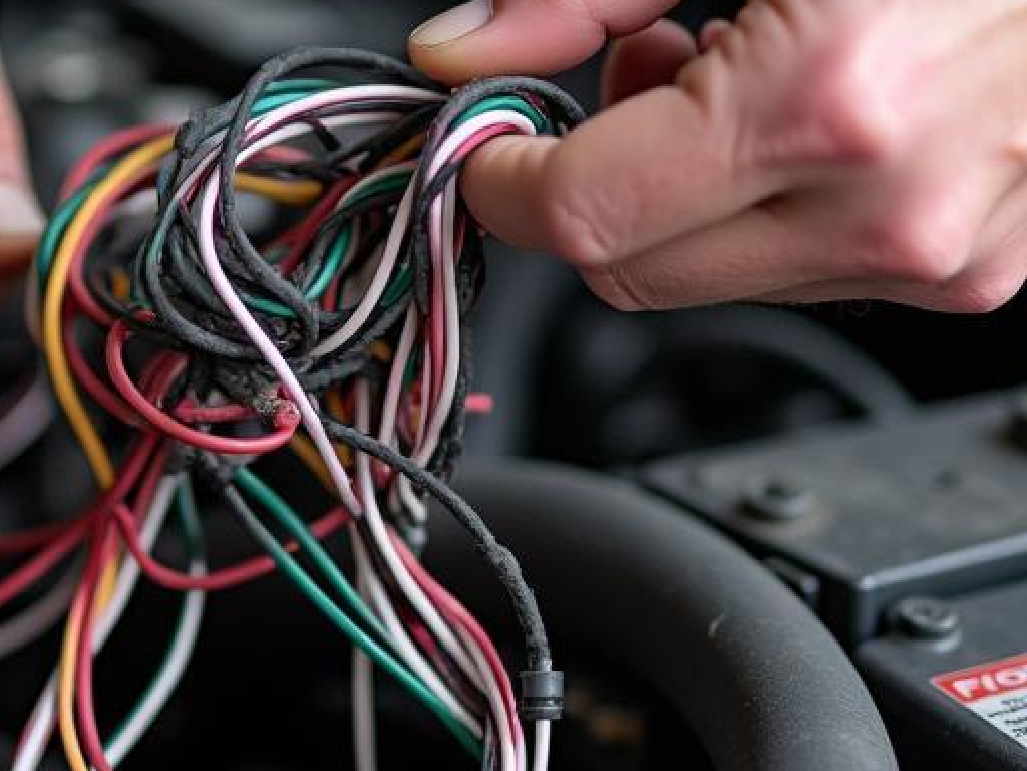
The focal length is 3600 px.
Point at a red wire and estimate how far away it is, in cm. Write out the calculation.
Position in the image: (185, 430)
Edges: (107, 370), (279, 450)
Span in pixels = √((279 − 107)² + (450 − 370)²) = 190 px
True span ≈ 3.4 cm
Depth = focal length × true span / span in pixels = 3600 × 3.4 / 190 = 64.4 cm
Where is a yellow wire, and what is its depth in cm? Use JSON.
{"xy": [103, 591], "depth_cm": 69.4}
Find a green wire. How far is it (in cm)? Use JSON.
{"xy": [392, 665], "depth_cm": 66.1}
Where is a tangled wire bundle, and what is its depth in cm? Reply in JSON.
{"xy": [181, 430], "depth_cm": 64.9}
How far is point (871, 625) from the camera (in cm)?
68.8
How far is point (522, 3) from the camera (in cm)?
65.6
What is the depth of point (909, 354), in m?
0.965
